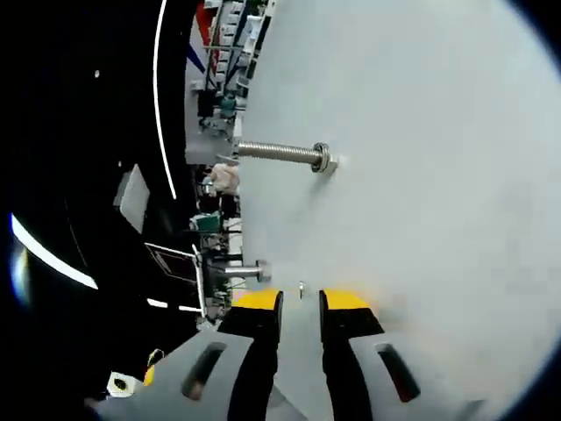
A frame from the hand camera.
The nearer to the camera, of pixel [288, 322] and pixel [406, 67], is pixel [406, 67].
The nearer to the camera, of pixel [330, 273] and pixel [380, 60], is pixel [380, 60].
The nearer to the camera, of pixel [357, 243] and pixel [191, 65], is pixel [357, 243].
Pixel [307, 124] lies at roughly 172 mm from the camera.
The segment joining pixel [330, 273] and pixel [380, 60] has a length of 144 mm.
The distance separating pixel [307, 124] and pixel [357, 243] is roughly 128 mm.
